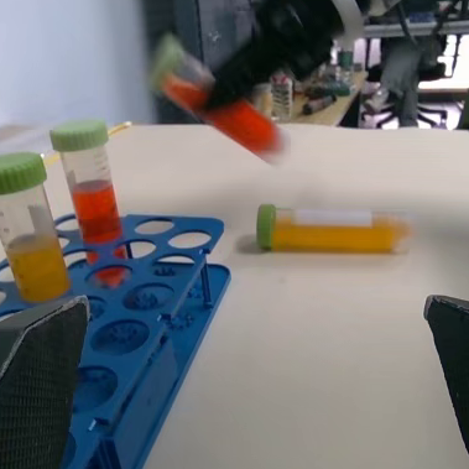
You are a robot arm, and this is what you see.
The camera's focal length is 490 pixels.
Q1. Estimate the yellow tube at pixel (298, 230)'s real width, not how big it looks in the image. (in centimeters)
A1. 3.1

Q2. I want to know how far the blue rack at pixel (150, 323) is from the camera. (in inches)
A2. 9.3

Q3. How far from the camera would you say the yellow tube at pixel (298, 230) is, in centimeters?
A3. 37.3

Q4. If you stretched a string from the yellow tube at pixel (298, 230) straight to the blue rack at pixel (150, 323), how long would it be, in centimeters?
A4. 17.6

